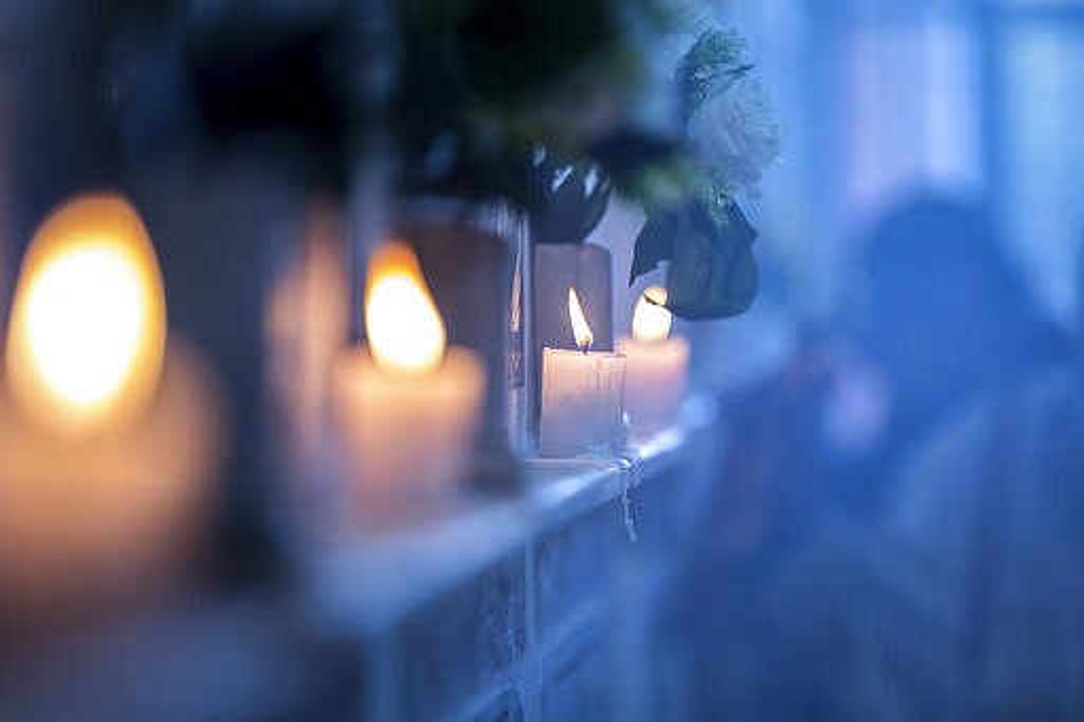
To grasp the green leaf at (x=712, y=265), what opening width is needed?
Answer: 2.5 inches
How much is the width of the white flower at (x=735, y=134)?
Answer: 2.4 inches
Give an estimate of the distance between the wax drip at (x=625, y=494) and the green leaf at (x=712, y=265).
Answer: 5.4 inches
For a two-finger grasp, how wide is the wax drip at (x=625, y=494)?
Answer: 0.2 inches
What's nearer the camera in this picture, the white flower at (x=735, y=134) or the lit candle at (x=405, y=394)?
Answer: the lit candle
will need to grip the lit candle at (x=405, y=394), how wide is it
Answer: 2.3 inches
